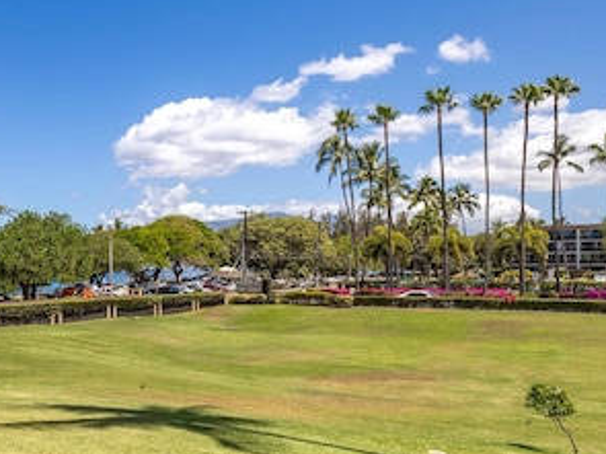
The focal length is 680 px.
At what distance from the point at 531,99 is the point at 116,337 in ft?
152

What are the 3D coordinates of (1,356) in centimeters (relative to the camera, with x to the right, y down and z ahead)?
(-1117, 478, 2450)

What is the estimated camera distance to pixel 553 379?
83.5ft

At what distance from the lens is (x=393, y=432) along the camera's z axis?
567 inches

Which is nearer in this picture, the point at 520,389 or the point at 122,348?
the point at 520,389

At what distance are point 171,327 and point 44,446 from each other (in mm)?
30555

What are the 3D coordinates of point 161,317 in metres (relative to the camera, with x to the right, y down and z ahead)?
(-9.36, 5.91, 44.20)

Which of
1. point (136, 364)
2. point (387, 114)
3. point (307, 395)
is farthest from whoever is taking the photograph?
point (387, 114)

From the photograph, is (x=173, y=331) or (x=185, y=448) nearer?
(x=185, y=448)

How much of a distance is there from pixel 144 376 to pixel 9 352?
282 inches

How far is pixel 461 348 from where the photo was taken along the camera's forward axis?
34.1 m

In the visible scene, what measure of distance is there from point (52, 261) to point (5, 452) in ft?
161

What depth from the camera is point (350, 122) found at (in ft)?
235

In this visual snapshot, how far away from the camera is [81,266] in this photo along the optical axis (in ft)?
195

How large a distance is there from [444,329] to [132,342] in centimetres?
1878

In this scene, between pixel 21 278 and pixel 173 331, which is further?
pixel 21 278

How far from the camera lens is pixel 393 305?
52314 millimetres

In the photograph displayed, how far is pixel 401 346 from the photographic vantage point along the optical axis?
34.7 meters

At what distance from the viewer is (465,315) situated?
4670cm

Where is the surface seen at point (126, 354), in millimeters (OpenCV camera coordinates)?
(-7664, 5488, 29025)

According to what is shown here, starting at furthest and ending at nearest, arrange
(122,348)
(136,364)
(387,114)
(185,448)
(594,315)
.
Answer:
(387,114) → (594,315) → (122,348) → (136,364) → (185,448)

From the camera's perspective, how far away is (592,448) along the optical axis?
46.9 feet

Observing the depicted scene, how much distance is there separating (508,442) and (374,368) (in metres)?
13.1
